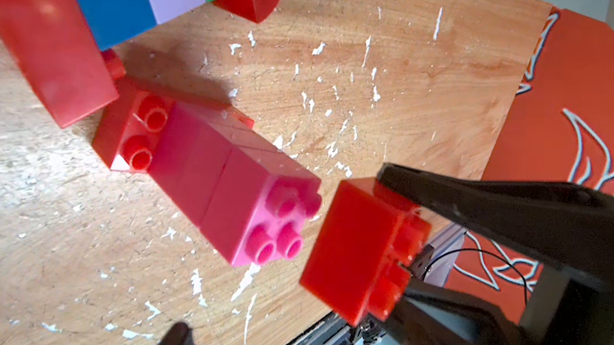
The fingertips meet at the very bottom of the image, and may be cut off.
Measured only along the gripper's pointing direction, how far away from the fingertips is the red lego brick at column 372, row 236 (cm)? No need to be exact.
2
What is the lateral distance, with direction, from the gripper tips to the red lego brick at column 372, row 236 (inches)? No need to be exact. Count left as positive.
-1
